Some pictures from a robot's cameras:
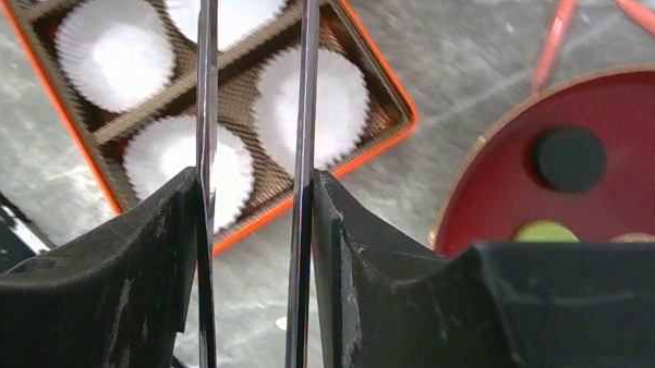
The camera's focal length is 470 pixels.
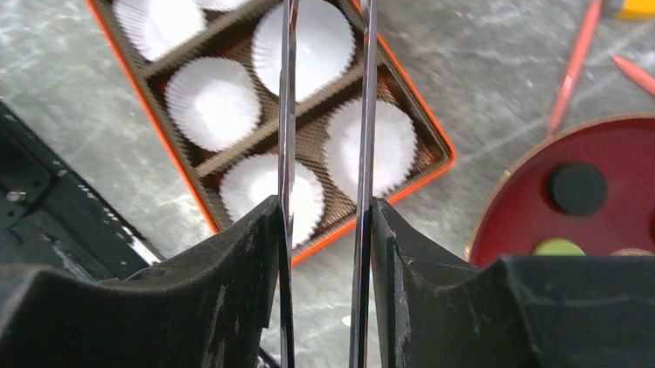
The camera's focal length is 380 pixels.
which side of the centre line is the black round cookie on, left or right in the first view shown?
right
